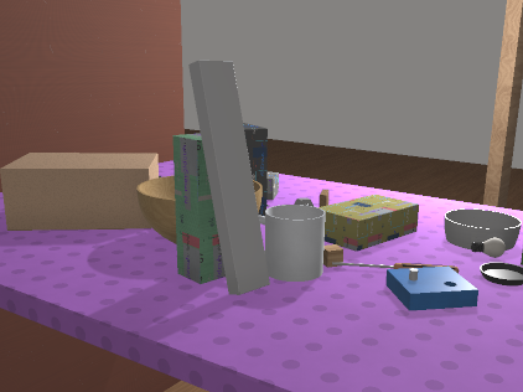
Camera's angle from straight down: 77°
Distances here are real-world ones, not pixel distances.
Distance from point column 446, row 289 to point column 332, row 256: 0.163 m
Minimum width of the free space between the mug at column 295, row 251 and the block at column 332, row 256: 0.009 m
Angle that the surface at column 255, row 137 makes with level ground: 90°
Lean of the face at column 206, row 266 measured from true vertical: 0°
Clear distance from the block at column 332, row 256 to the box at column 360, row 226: 0.048 m
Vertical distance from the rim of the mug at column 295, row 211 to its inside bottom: 0.073 m
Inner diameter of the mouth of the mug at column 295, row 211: 0.069 m
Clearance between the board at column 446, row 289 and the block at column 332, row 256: 0.077 m
